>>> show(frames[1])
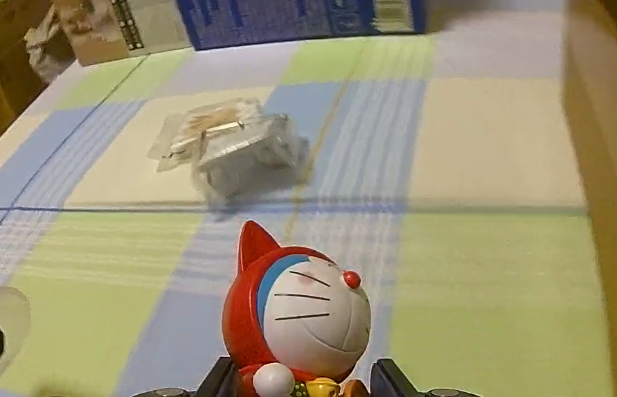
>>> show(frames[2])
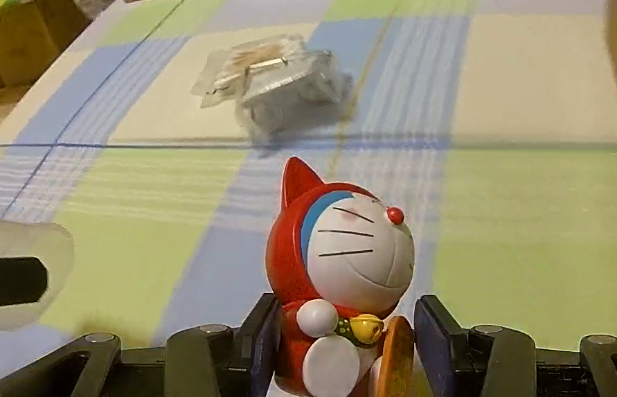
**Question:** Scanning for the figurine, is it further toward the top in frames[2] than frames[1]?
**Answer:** yes

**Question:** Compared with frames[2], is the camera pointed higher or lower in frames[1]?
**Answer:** higher

